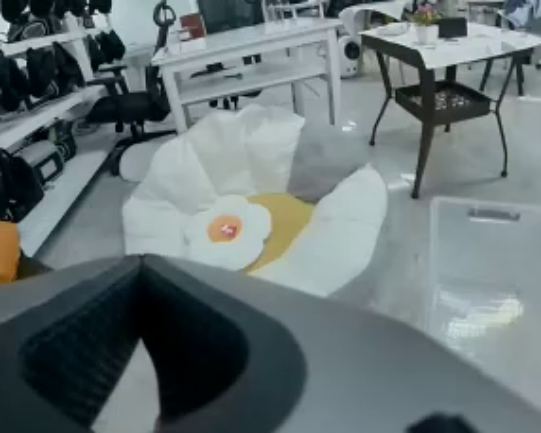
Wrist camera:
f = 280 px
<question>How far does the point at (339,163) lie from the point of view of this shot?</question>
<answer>~112.1 centimeters.</answer>
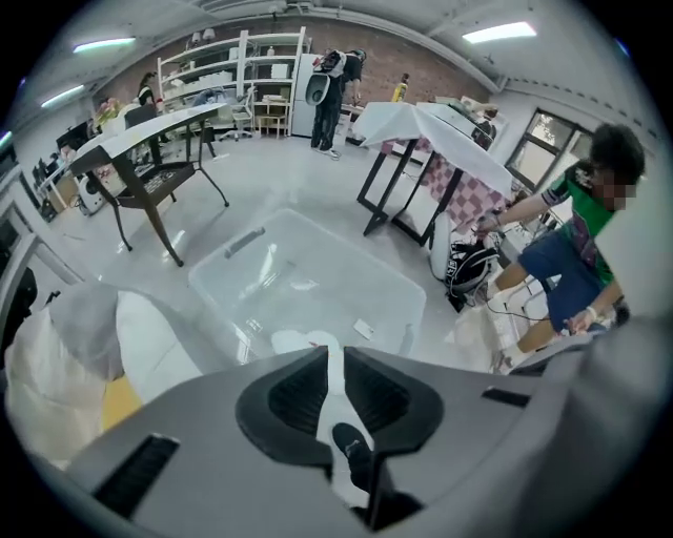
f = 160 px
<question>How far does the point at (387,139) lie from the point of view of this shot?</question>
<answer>~47.8 centimeters.</answer>
